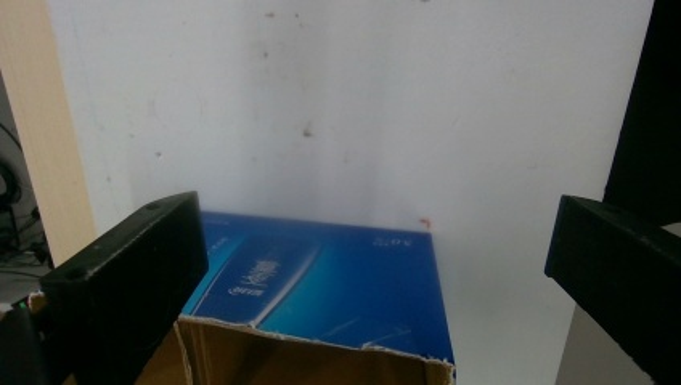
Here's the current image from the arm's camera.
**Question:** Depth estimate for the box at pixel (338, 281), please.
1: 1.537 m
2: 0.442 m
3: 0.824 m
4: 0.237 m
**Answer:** 4

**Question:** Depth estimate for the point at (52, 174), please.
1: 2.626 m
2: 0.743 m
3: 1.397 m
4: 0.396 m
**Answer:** 4

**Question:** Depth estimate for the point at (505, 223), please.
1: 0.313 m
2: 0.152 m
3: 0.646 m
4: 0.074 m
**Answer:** 1

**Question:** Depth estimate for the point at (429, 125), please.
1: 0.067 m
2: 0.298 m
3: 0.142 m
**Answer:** 2

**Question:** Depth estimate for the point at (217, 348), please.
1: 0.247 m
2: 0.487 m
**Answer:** 1

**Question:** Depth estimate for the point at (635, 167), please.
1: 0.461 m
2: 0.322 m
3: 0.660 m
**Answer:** 2

